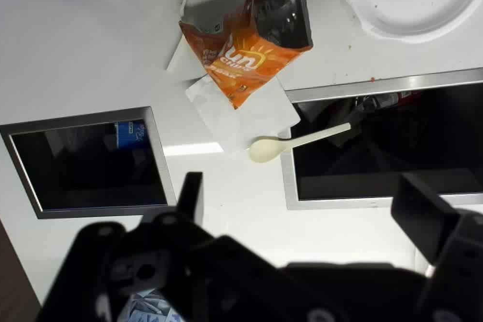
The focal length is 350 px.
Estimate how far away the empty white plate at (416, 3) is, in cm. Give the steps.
True size ≈ 13.1 cm
Edges: (352, 9), (475, 9)
Apparent size = 475 − 352 = 123 px
Distance = focal length × true size / apparent size = 350 × 13.1 / 123 = 37.3 cm
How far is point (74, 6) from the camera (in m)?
0.496
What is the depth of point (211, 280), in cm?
8.9
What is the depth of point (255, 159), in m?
0.517
